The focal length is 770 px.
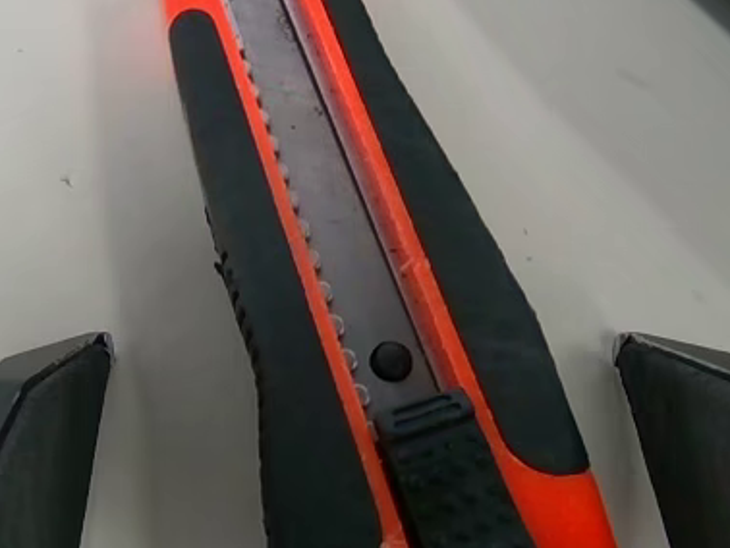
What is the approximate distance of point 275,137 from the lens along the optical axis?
0.333 ft

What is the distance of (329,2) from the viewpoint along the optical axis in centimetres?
10.8

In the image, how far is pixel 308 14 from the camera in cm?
10.8

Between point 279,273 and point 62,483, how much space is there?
0.109ft

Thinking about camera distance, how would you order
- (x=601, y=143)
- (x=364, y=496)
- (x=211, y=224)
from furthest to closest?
1. (x=601, y=143)
2. (x=211, y=224)
3. (x=364, y=496)

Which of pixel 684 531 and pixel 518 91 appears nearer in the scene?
pixel 684 531

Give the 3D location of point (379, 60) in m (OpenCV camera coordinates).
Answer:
(0.002, -0.028, 0.104)

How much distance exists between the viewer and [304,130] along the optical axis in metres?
0.103

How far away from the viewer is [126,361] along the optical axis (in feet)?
0.311

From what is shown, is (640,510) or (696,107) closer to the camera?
(640,510)

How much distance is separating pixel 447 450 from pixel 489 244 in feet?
0.088

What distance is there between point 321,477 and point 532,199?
0.054 metres

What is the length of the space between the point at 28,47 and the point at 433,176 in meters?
0.066

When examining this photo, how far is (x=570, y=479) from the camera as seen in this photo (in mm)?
78

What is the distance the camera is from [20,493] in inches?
2.63

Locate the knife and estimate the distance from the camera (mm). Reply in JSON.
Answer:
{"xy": [364, 359], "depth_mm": 88}

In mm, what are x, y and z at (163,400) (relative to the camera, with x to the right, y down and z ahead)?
(-25, 16, 93)

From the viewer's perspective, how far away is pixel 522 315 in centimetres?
8.8
